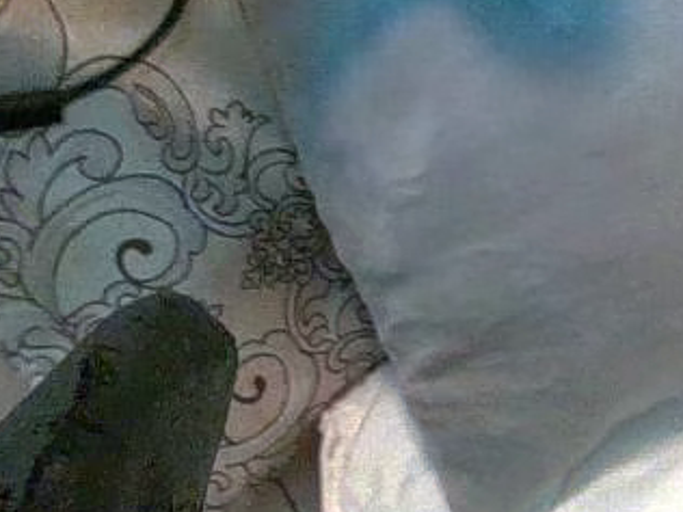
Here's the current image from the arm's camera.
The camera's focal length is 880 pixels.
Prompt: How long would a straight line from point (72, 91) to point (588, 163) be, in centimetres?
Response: About 21.1 centimetres apart.

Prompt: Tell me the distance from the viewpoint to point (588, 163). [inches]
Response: Looks like 10.7 inches.

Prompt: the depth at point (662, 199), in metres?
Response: Approximately 0.274 metres.

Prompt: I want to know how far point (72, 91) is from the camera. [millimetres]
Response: I'd say 368 millimetres.

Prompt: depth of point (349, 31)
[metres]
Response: It's about 0.290 metres away.

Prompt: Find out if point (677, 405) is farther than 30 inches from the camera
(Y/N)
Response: N

